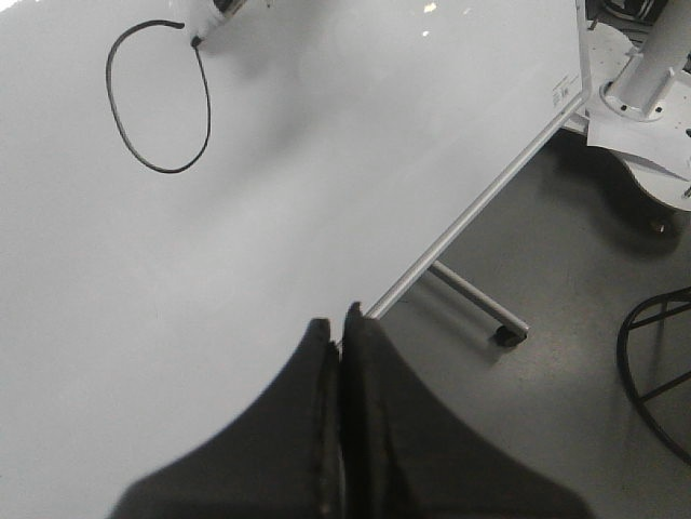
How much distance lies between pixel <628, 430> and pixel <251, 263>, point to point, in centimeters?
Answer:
My estimate is 119.0 cm.
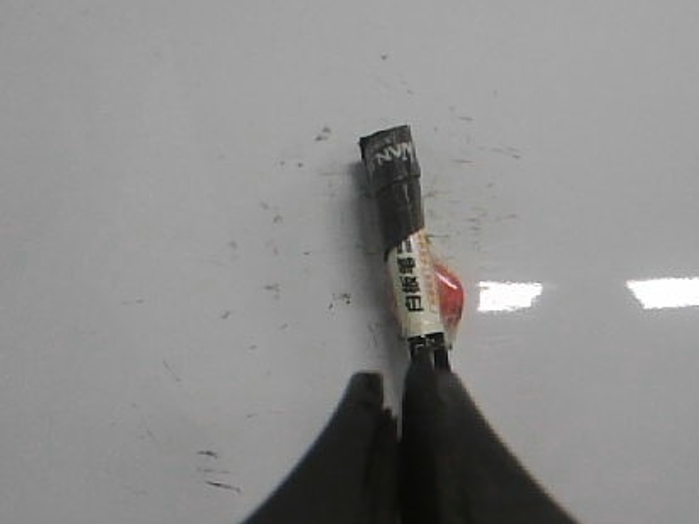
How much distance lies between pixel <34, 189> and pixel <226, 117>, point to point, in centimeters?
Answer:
My estimate is 8.3 cm.
